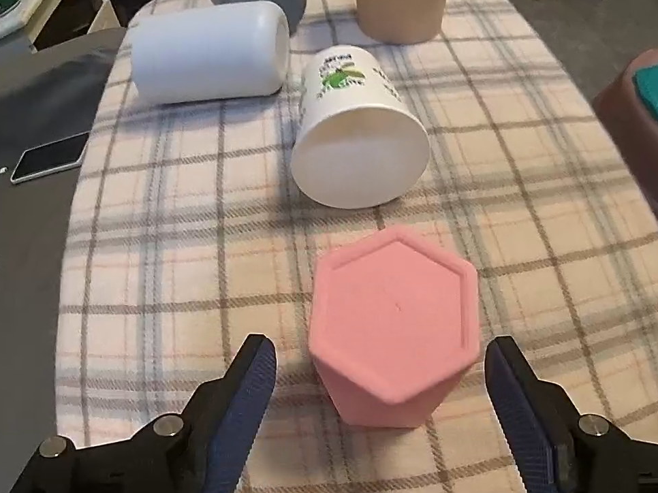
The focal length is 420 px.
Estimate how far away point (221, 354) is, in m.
0.201
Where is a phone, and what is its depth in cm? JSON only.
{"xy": [51, 157], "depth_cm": 50.9}
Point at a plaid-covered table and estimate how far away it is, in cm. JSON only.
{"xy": [565, 261], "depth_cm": 22.9}
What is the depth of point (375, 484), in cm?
17.2
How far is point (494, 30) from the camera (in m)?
0.338
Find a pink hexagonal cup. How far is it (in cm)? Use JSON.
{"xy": [393, 329], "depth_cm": 11.3}
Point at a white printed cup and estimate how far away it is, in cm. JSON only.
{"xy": [357, 132], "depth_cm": 20.0}
